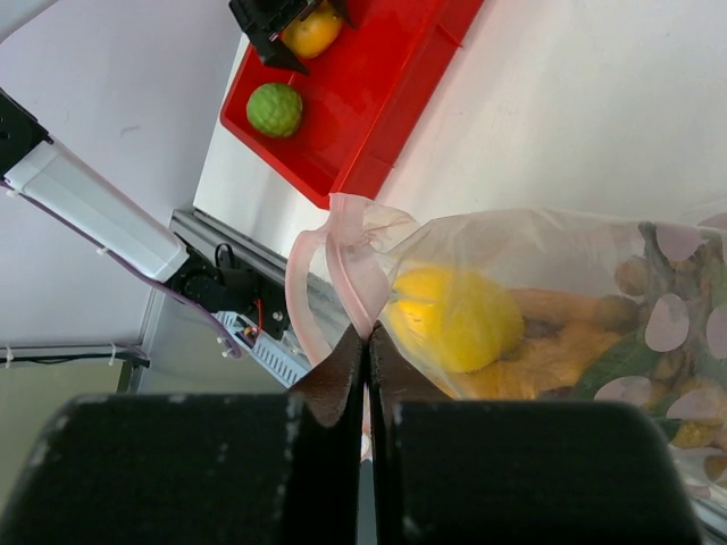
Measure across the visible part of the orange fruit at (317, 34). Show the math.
Actual size ~ 4.1 cm
Endpoints: (304, 21), (328, 45)
Size in pixels = sqrt((328 - 304)**2 + (45 - 21)**2) = 34 px
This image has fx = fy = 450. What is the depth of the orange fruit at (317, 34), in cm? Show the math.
Depth = focal length * actual size / size in pixels = 450 * 4.1 / 34 = 54.3 cm
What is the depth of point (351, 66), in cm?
58.2
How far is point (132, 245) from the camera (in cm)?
49.4
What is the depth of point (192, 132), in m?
0.821
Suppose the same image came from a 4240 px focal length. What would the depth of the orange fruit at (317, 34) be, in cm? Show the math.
Depth = focal length * actual size / size in pixels = 4240 * 4.1 / 34 = 511.3 cm
